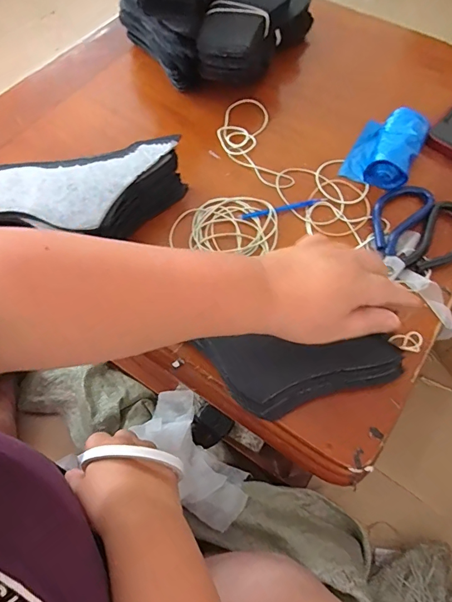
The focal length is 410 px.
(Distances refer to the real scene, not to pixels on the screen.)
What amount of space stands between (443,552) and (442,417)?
24.1cm

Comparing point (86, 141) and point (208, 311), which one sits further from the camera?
point (86, 141)

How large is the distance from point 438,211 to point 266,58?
0.313 metres

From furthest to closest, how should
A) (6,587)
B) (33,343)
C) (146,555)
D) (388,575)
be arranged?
(388,575) > (146,555) > (33,343) > (6,587)

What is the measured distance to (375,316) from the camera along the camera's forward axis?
31.7 centimetres

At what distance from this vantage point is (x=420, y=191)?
472 millimetres

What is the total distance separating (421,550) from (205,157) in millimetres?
663

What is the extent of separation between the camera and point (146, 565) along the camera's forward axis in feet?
0.943

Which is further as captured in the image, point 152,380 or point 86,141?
point 152,380

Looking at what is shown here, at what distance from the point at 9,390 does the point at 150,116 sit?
55.5cm

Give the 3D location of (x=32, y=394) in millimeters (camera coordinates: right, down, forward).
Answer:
(-359, 173, 761)

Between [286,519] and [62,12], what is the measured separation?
175.6 centimetres

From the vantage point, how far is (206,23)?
1.634 feet

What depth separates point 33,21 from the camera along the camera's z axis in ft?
4.774

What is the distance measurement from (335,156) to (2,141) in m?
0.417

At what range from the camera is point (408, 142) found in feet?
1.537

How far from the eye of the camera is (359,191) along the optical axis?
48.7cm

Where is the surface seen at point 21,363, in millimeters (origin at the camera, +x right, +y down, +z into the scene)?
(-133, 41, 267)

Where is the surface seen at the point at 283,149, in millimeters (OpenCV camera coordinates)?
(72, -191, 516)

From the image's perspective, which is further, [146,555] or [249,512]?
[249,512]

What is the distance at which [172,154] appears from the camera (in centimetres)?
44.0

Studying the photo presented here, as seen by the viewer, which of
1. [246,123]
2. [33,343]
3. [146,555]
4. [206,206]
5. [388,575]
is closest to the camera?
[33,343]

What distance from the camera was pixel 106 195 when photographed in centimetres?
40.3
